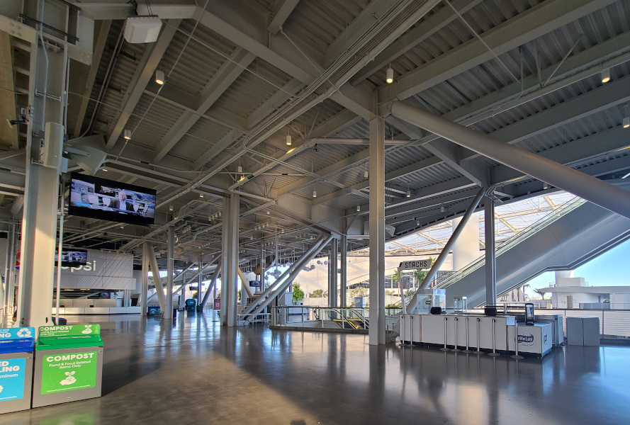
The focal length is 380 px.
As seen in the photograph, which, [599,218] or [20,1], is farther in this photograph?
[599,218]

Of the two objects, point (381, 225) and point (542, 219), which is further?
point (542, 219)

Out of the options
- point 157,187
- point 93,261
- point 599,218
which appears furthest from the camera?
point 93,261

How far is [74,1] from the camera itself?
7.08m

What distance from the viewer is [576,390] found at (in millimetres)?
6273

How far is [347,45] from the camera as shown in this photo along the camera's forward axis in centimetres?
966

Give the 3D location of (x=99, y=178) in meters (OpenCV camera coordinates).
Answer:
(-7.46, -1.17, 13.30)

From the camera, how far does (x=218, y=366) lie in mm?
8484

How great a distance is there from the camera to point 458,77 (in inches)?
454

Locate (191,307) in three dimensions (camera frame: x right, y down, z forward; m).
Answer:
(-13.37, 10.26, 41.66)

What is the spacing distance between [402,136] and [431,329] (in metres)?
7.14

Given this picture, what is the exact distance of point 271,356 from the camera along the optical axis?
981 centimetres

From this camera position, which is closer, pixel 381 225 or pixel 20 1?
pixel 20 1

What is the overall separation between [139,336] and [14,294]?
55.8ft

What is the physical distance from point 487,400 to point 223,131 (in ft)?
42.6

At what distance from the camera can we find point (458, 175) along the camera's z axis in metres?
19.1

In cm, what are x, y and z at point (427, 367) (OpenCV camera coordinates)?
(243, 335, 827)

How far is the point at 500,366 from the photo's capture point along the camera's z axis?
8516 mm

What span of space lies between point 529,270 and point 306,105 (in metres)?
17.9

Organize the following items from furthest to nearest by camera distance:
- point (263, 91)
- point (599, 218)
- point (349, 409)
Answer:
point (599, 218), point (263, 91), point (349, 409)

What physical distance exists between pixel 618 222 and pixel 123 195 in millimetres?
22519

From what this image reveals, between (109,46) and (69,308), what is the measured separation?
118ft

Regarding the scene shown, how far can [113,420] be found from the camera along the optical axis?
15.9 feet
